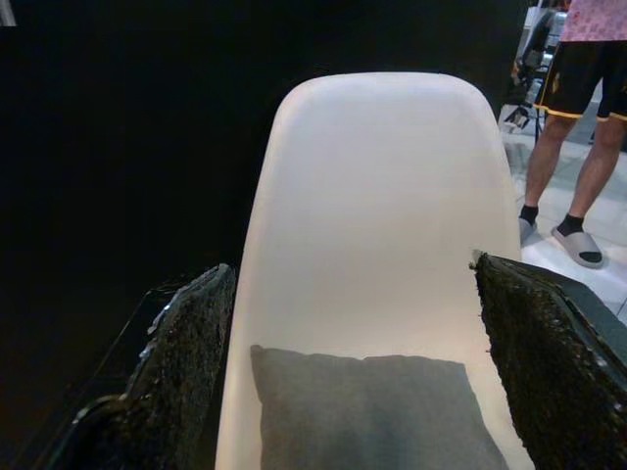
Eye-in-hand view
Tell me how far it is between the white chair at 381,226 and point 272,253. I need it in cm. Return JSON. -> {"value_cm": 13.7}
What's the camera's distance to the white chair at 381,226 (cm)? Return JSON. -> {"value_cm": 48.9}
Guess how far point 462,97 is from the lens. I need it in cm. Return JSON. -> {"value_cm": 45.4}
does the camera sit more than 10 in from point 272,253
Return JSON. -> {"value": true}
